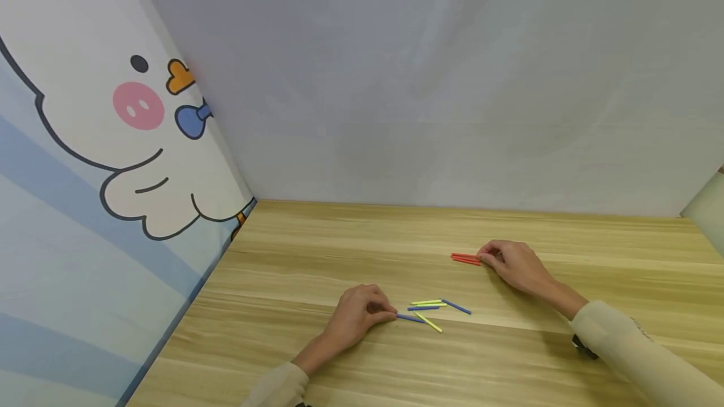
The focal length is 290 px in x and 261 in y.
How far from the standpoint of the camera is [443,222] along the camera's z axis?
2.202 feet

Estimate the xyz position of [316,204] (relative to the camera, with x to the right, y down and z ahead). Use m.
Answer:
(-0.135, 0.000, 0.776)

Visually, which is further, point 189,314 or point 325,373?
point 189,314

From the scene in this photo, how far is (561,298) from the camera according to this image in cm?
43.8

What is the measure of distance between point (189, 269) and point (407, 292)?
46.0 centimetres

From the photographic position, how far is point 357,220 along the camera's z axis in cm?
71.4

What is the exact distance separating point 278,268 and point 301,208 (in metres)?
0.196

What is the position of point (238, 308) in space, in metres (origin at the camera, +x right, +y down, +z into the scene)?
(-0.254, 0.228, 0.571)

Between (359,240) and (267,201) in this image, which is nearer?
(359,240)

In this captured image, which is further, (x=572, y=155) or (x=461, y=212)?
(x=461, y=212)

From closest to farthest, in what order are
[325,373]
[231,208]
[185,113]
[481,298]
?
[325,373] → [481,298] → [185,113] → [231,208]

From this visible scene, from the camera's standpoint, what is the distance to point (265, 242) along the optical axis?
0.703 m

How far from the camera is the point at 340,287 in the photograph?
0.590 meters

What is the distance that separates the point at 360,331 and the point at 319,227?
31.8cm

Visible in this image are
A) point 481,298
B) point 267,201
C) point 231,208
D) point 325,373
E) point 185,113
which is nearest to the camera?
point 325,373

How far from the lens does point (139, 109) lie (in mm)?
502

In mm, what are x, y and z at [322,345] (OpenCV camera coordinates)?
(-66, 232, 426)

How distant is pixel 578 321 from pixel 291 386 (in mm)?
402

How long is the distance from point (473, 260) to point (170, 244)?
61.2 centimetres

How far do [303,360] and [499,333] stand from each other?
323mm

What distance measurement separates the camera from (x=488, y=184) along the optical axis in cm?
64.3

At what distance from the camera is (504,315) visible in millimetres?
508

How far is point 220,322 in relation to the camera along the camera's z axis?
0.554m
